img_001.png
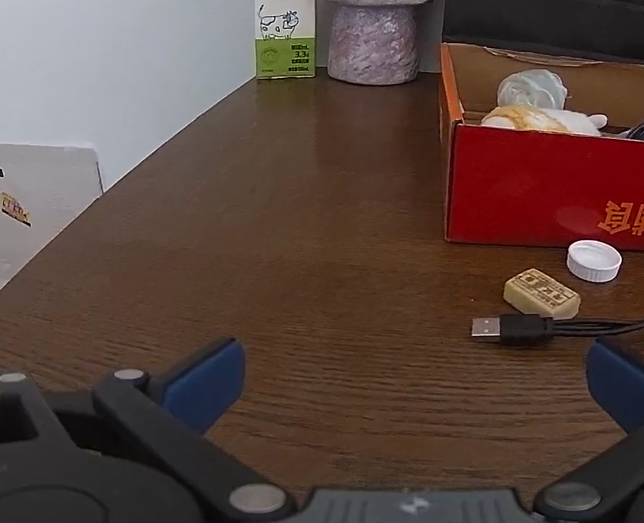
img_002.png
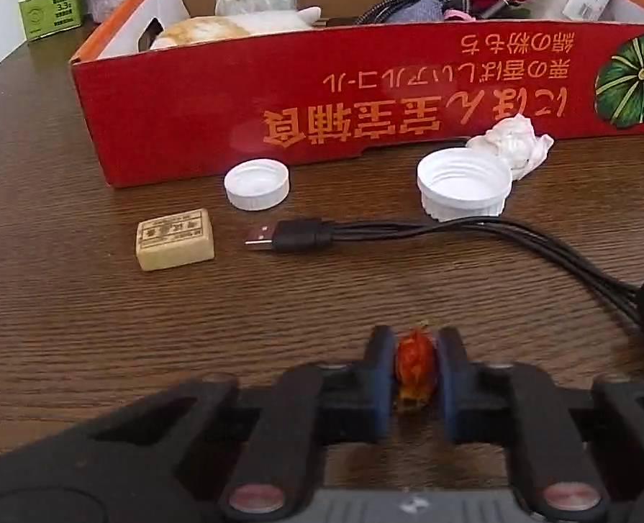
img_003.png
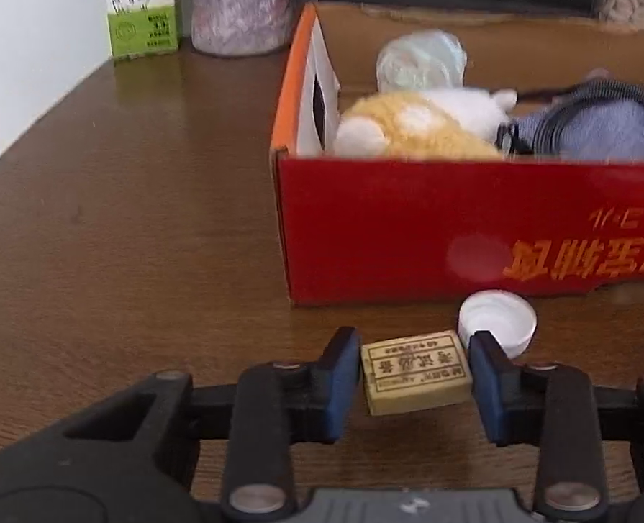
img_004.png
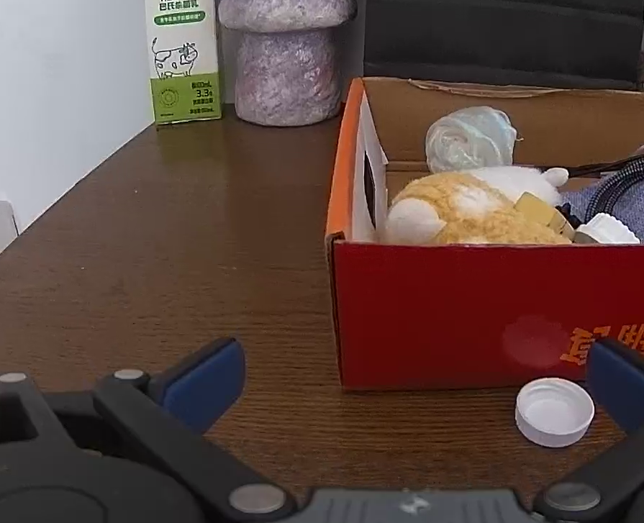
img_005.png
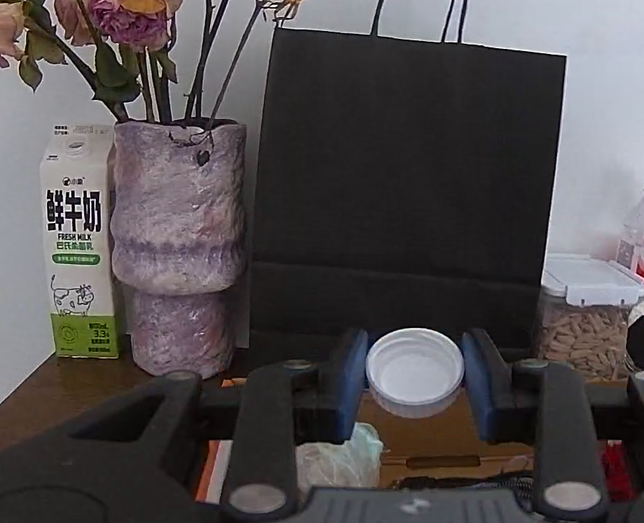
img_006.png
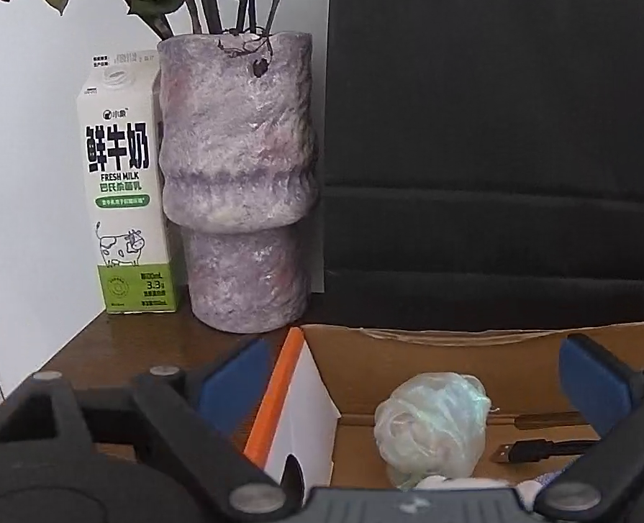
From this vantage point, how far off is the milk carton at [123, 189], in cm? Estimated at 44.3 cm.
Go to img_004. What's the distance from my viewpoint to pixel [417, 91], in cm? It's roughly 36.1 cm from the lens.
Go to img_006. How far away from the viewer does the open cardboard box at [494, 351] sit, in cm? It's about 29.8 cm away.
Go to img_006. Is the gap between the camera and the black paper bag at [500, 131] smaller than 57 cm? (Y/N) Y
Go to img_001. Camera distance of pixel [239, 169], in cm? About 39.4 cm.
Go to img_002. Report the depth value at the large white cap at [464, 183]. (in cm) 21.8 cm or so.
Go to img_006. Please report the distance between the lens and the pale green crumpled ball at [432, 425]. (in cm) I'd estimate 24.8 cm.
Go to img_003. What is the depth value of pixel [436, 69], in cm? The camera is 31.0 cm from pixel [436, 69].
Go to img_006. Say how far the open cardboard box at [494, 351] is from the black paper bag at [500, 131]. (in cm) It's about 15.5 cm.
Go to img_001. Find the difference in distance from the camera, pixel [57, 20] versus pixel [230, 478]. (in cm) Roughly 68.4 cm.
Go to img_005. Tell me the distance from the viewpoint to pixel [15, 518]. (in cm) 5.4 cm.
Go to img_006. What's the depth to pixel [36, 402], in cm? Estimated at 8.8 cm.
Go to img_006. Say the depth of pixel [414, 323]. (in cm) Roughly 41.2 cm.
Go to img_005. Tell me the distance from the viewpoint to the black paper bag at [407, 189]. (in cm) 44.0 cm from the camera.
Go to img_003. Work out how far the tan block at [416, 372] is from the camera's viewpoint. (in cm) That's 14.3 cm.
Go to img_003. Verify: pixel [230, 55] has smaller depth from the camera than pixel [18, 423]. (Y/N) N
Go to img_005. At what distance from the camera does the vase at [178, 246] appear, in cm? 45.2 cm, roughly.
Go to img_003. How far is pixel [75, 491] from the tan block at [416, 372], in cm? The distance is about 10.0 cm.
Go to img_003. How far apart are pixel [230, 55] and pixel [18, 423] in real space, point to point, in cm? Roughly 40.0 cm in a straight line.
